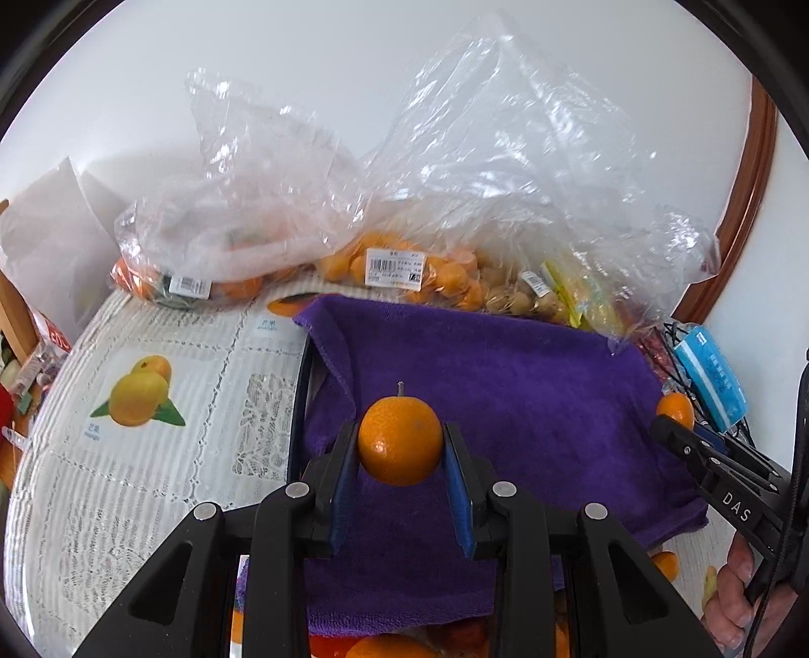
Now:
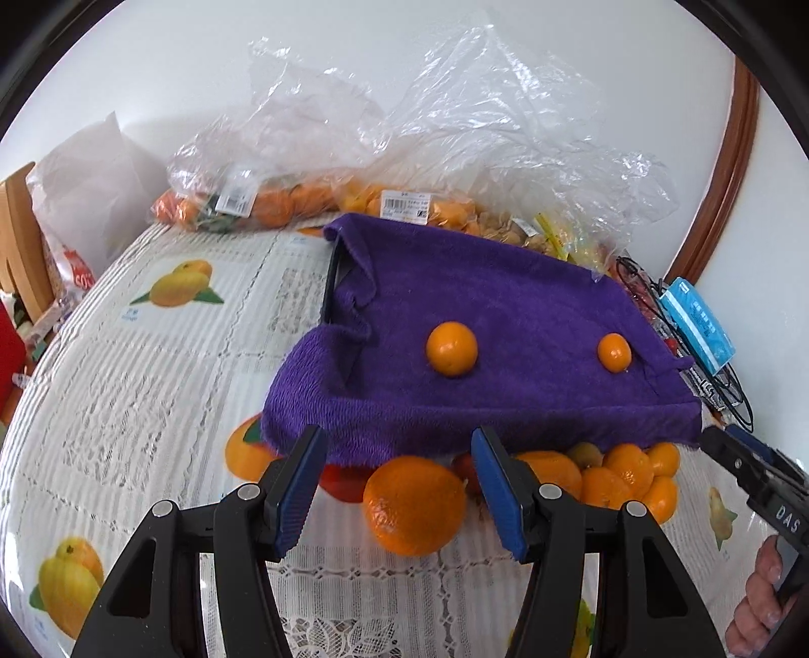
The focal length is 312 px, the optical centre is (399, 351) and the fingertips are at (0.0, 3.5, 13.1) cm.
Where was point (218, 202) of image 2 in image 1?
[171, 282]
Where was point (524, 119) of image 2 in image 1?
[555, 187]
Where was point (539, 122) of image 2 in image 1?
[573, 185]
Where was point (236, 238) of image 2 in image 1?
[199, 320]
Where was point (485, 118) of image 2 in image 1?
[500, 183]
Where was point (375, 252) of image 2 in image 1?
[356, 343]
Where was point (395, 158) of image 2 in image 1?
[379, 218]
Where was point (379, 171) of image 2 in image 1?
[361, 230]
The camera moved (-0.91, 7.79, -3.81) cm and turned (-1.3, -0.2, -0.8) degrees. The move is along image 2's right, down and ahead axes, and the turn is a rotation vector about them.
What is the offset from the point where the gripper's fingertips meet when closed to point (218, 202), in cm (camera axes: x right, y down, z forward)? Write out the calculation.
Match in image 1: (171, 282)
Lens distortion: too large to triangulate
Depth ≈ 23.3 cm
Right of the camera ≈ -17.0 cm
Down from the camera ≈ -14.0 cm
From the fingertips = (right, down, depth) − fingertips = (-17.0, -14.0, 23.3) − (0.0, 3.5, 13.1) = (-17.0, -17.5, 10.2) cm
Would closing now pinch that exact spot? no
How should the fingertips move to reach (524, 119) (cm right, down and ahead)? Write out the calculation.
Match in image 1: (555, 187)
Lens distortion: too large to triangulate
Depth ≈ 15.6 cm
Right of the camera ≈ 8.6 cm
Down from the camera ≈ -15.9 cm
From the fingertips = (right, down, depth) − fingertips = (8.6, -15.9, 15.6) − (0.0, 3.5, 13.1) = (8.6, -19.4, 2.5) cm
Would closing now pinch that exact spot? no
